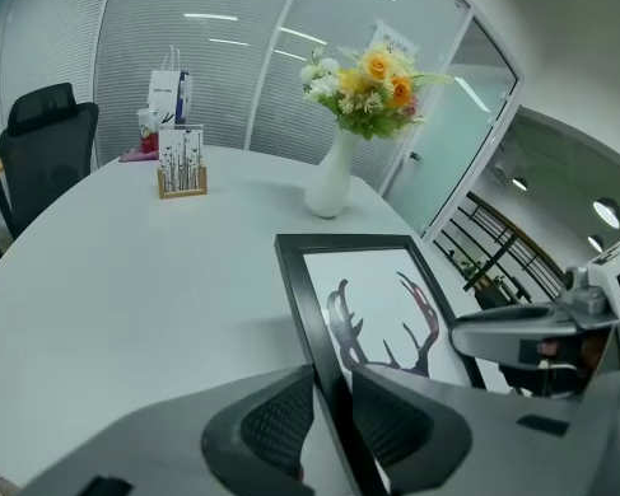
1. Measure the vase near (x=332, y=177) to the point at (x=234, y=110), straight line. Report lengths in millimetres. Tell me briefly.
~1019 mm
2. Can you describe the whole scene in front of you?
A large white table stands in an office-like room, with a black-framed picture of antlers, a white vase of flowers, a small wooden-based stand and a paper bag on or around it. A black chair is on the left, and behind the table are glass panels with blinds and a glass door. My gripper is at the edge of the picture frame, and another gripper-like device is visible on the right.
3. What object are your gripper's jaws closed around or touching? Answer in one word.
Frame
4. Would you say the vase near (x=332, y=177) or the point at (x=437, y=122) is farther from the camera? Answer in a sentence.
The point at (x=437, y=122) is the more distant one.
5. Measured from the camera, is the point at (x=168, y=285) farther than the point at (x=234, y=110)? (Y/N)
N
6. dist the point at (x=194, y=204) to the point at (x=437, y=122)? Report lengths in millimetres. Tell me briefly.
2544 mm
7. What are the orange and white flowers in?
A white vase
